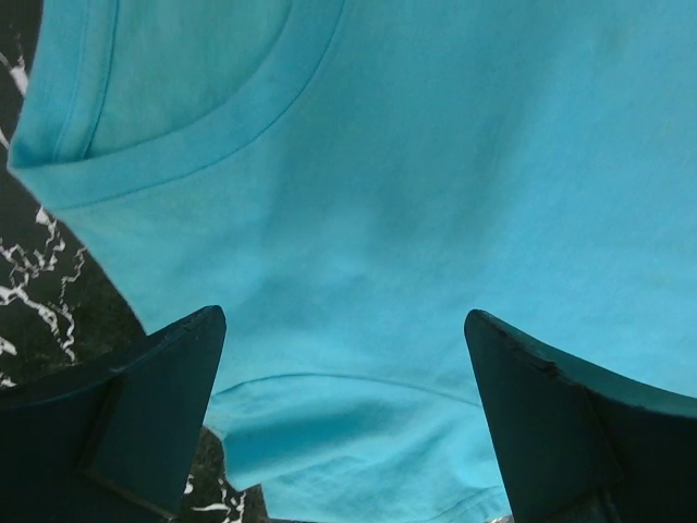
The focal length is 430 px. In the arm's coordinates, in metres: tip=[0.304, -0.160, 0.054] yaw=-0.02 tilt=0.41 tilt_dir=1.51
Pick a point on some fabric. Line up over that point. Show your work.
Fabric: at (388, 169)
Where the gripper would land: (344, 268)
Offset right in the picture ≈ 0.017 m
Offset up in the picture ≈ 0.043 m
Picture right, in the arm's axes = (cos(yaw), sin(yaw)) = (cos(-0.02), sin(-0.02)) = (1.000, -0.020)
Picture up, in the arm's axes = (-sin(yaw), cos(yaw)) = (0.020, 1.000)
Move = offset right * picture right + offset up * picture up = 0.017 * (1.000, -0.020) + 0.043 * (0.020, 1.000) = (0.018, 0.043) m
New position = tip + move = (0.304, -0.160) + (0.018, 0.043) = (0.322, -0.117) m
Length of the move = sqrt(0.018^2 + 0.043^2) = 0.047 m
Lined up before the move (within 0.02 m)? 0.047 >= 0.02, so no
